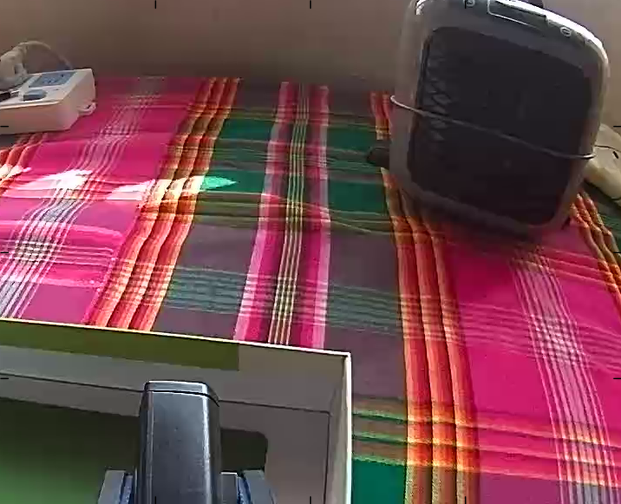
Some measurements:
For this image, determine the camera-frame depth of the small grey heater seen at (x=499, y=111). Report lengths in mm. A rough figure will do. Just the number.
269
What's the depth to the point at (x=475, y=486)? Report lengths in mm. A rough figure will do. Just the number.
183
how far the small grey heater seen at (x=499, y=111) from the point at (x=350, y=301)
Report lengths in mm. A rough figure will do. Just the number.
132
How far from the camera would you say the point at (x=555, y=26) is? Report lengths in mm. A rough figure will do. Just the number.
242
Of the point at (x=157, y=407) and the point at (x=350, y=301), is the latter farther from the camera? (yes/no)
Yes.
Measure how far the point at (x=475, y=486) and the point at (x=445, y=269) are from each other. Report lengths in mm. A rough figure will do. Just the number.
121
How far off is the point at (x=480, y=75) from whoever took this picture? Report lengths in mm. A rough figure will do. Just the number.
263
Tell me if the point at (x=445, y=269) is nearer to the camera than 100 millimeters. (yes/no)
No.
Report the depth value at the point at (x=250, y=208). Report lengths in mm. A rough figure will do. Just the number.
298
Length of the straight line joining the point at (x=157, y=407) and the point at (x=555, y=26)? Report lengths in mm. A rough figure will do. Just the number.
263
